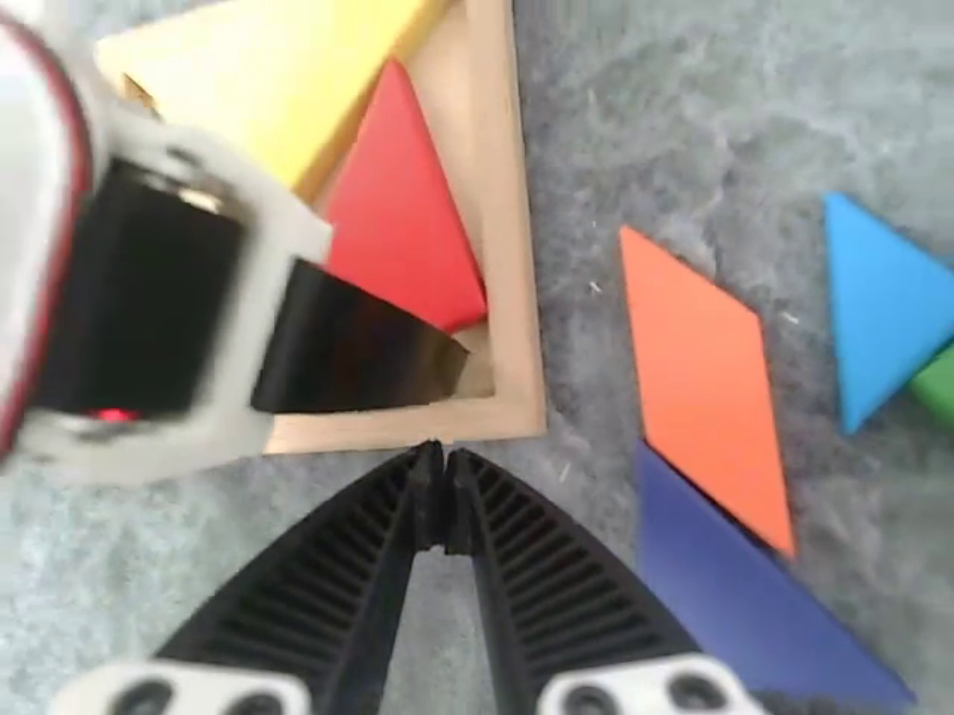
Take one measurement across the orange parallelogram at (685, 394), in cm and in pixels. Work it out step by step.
Physical span ≈ 2.6 cm
Edges: (640, 402), (768, 382)
Apparent span = √((768 − 640)² + (402 − 382)²) = 130 px
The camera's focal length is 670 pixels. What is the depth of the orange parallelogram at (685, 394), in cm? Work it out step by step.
Distance from the camera = focal length × physical span ÷ apparent span = 670 × 2.6 ÷ 130 = 13.4 cm
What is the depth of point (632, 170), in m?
0.154
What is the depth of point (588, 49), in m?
0.160
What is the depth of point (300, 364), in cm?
10.1
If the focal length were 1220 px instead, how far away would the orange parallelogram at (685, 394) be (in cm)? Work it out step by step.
Distance from the camera = focal length × physical span ÷ apparent span = 1220 × 2.6 ÷ 130 = 24.4 cm
